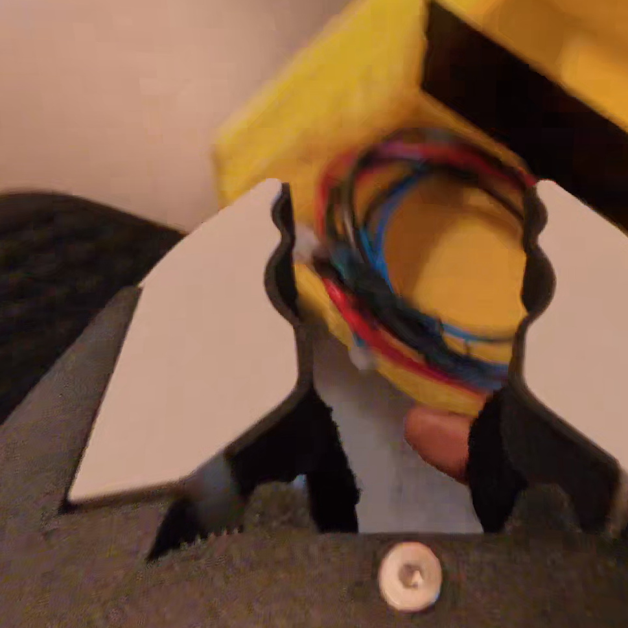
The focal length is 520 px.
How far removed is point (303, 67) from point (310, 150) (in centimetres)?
5.0

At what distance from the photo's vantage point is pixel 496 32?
1.032 feet

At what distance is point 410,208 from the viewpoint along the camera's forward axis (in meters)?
0.290

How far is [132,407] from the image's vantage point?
0.079 meters

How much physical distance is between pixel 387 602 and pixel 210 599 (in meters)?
0.016

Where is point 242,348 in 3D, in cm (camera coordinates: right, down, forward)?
(-1.0, 0.4, 8.5)

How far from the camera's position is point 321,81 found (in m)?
0.213

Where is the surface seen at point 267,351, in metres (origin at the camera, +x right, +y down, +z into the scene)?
(-0.006, 0.004, 0.084)

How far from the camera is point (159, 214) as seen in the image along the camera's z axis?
300 millimetres

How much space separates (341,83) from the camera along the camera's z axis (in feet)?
0.742

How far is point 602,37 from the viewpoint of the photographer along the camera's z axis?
0.310 metres

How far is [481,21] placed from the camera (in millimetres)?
315

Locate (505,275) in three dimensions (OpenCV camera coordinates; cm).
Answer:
(10.9, -2.3, 28.0)

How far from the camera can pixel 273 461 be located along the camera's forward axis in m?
0.078
